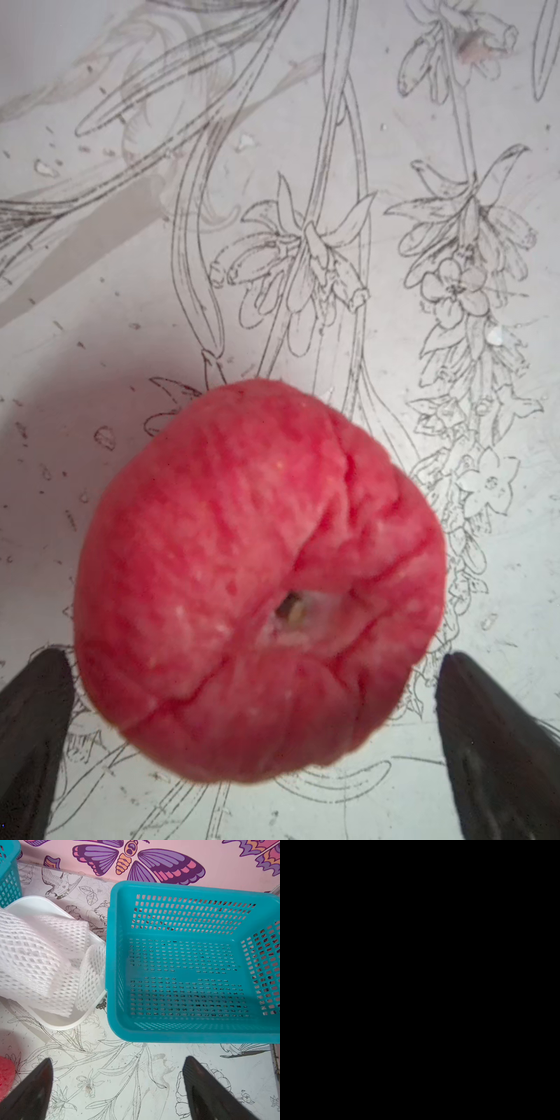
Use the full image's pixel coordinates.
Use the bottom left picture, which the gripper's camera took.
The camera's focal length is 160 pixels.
[request] Is the empty teal basket at (213,1034) to the gripper's left or to its right?
[reply] Right.
[request] What's the lateral misalignment of the white tub at (43,903) relative to the jaws?
[reply] 15.2 cm left.
[request] Which one, up or down in the camera frame, makes the tool point straight at the white tub at (43,903)?
[reply] Up.
[request] How far past the fingertips, in the pointing direction, is the empty teal basket at (213,1034)?
[reply] About 9.2 cm.
[request] Depth to the white tub at (43,903), please.
[reply] About 31.5 cm.
